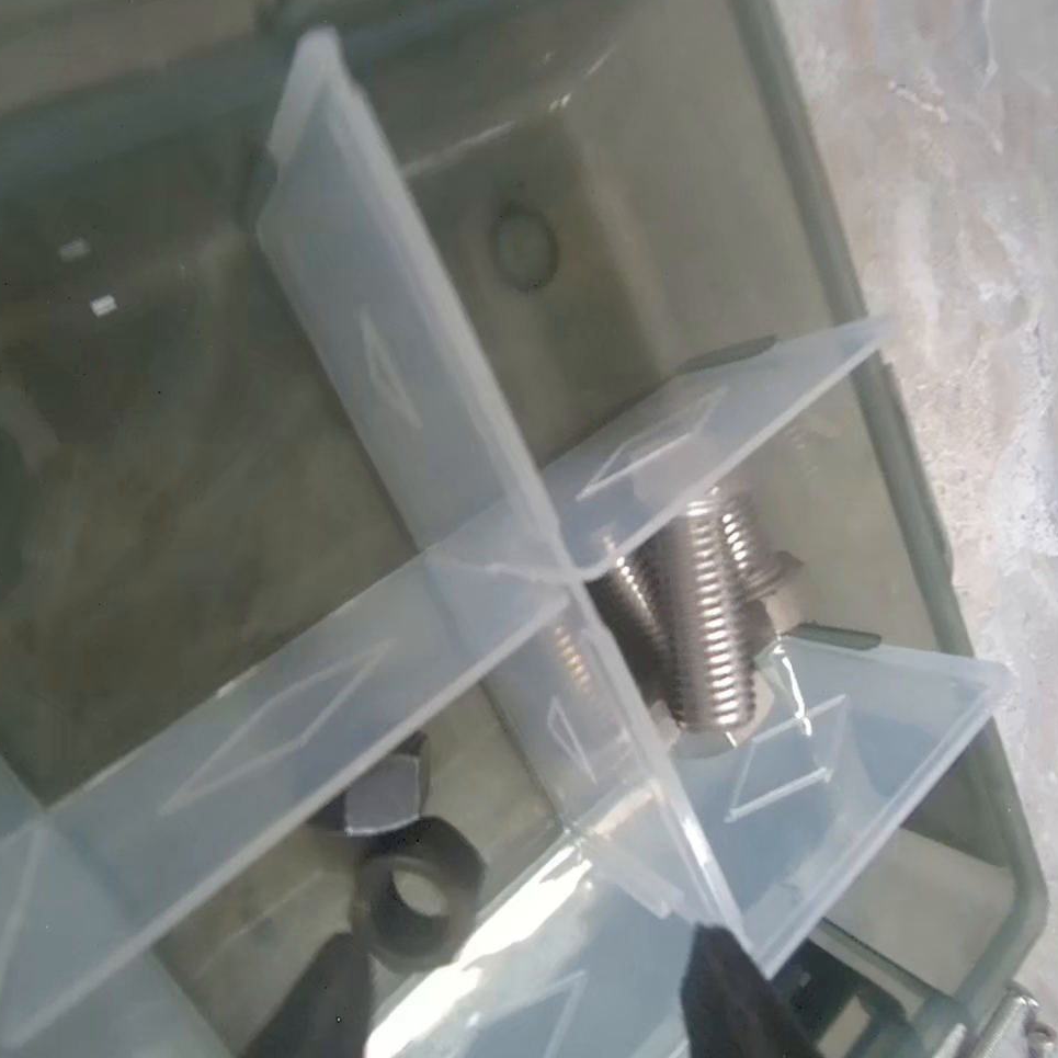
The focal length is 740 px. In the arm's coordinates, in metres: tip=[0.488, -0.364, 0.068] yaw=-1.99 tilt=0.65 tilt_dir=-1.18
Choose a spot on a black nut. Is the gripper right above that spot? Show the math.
Black nut: pixel (422, 889)
Going straight down, the gripper lands at: (406, 839)
Offset right in the image: about 0.005 m
Offset up in the image: about -0.012 m
Image right, in the arm's axes = (cos(yaw), sin(yaw)) = (cos(-1.99), sin(-1.99)) = (-0.407, -0.913)
Image up, in the arm's axes = (-sin(yaw), cos(yaw)) = (0.913, -0.407)
Move = offset right * image right + offset up * image up = 0.005 * (-0.407, -0.913) + (-0.012) * (0.913, -0.407) = (-0.013, 0.000) m
Goal = tip + move = (0.488, -0.364) + (-0.013, 0.000) = (0.475, -0.364) m
Distance to move = sqrt((-0.013)^2 + 0.000^2) = 0.013 m
Lined up (within 0.02 m)? 0.013 < 0.02, so yes
